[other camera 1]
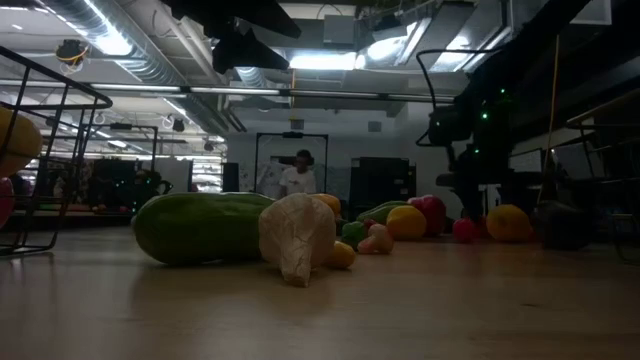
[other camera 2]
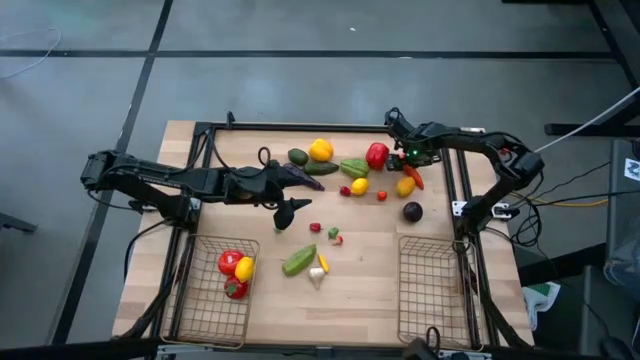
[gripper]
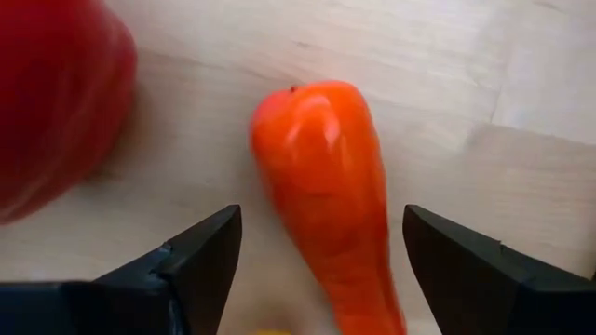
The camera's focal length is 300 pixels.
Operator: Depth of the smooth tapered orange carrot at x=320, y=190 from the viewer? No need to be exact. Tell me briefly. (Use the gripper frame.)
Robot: 0.10 meters.
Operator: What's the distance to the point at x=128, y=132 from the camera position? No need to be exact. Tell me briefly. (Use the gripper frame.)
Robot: About 0.13 meters from the camera.
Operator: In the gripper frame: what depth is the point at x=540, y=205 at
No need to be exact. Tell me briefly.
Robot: 0.15 meters, roughly.
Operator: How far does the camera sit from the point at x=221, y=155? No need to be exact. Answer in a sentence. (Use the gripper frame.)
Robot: The point at x=221, y=155 sits about 0.13 meters away.
